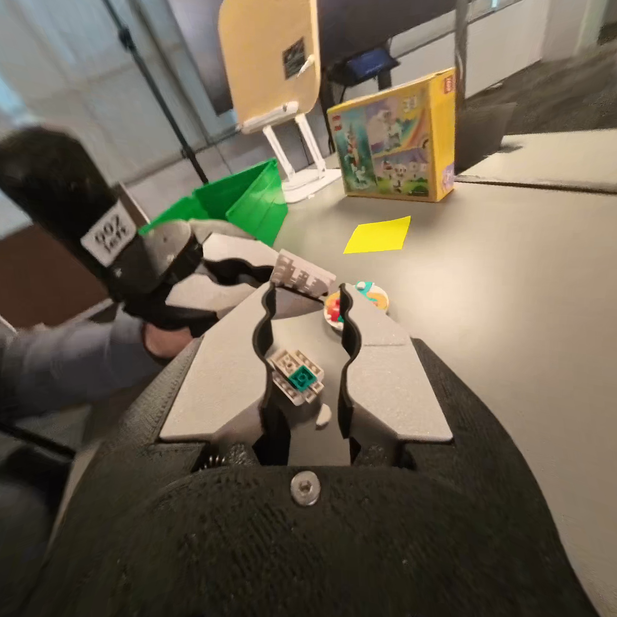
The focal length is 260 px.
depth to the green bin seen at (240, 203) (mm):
347
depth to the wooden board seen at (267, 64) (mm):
529
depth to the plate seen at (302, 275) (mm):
142
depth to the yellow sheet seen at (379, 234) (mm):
361
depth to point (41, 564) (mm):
223
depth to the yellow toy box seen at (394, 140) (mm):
362
